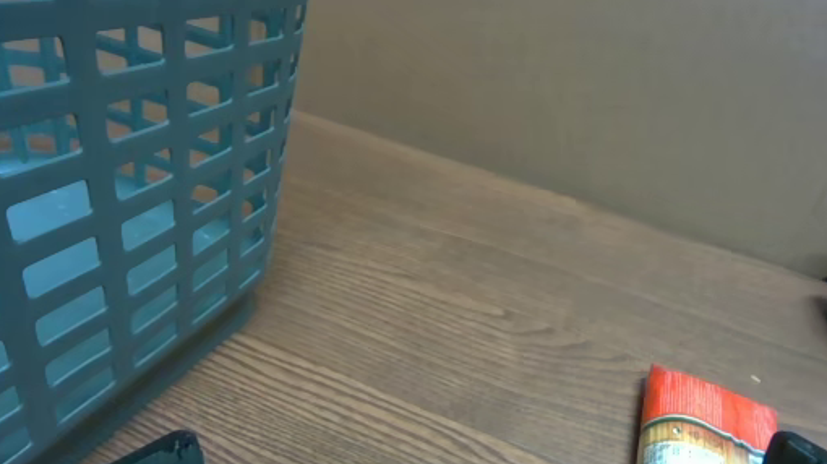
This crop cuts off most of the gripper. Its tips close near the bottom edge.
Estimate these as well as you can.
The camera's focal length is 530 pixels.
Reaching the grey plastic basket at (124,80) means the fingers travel 4 inches left, 2 inches up and 4 inches forward.
